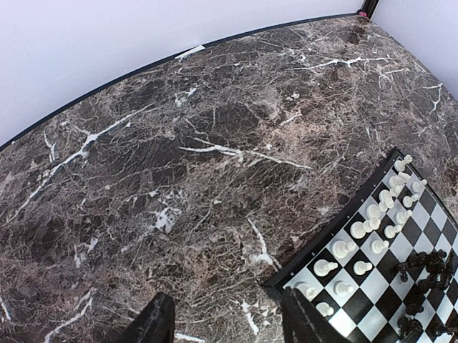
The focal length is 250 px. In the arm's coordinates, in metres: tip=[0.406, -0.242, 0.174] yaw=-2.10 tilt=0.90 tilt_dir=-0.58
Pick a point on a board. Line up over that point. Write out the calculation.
Board: pixel (366, 314)
Where the gripper would land: (219, 294)
Offset right in the image ≈ 0.162 m
Offset up in the image ≈ -0.041 m
Image right, in the arm's axes = (cos(yaw), sin(yaw)) = (cos(-2.10), sin(-2.10)) = (-0.505, -0.863)
Image up, in the arm's axes = (-sin(yaw), cos(yaw)) = (0.863, -0.505)
Move = offset right * image right + offset up * image up = 0.162 * (-0.505, -0.863) + (-0.041) * (0.863, -0.505) = (-0.117, -0.119) m
Goal = tip + move = (0.406, -0.242) + (-0.117, -0.119) = (0.289, -0.361) m
Distance to move = sqrt((-0.117)^2 + (-0.119)^2) = 0.167 m
Already lined up (within 0.02 m)? 0.167 >= 0.02, so no
